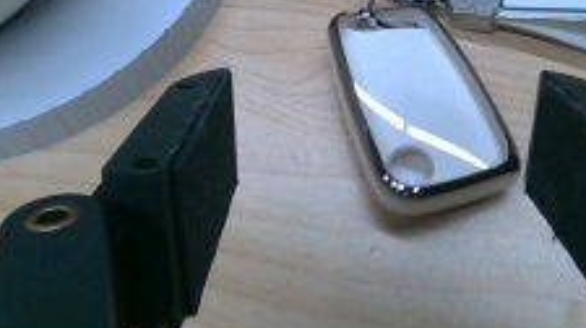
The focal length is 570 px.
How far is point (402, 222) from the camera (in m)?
0.157
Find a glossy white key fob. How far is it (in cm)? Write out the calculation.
Position in the image: (433, 139)
Endpoints: (349, 125), (480, 84)
Apparent size = √((480 - 349)² + (125 - 84)²) = 137 px
Real size ≈ 4.0 cm
Depth = focal length × real size / apparent size = 570 × 4.0 / 137 = 16.6 cm
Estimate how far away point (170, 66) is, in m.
0.185
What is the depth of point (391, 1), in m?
0.199
